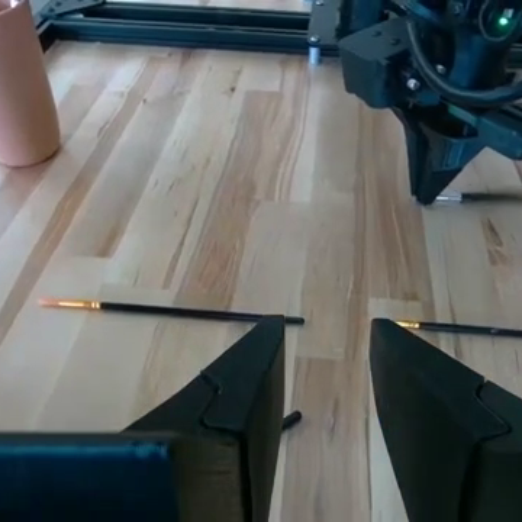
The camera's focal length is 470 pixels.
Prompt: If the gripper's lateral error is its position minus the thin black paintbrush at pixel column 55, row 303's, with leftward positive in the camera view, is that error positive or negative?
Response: negative

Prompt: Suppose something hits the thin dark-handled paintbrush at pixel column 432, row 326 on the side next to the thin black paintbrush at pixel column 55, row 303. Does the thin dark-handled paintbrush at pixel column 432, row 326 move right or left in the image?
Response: right

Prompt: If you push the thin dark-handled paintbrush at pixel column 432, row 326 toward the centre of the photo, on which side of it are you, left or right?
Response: right

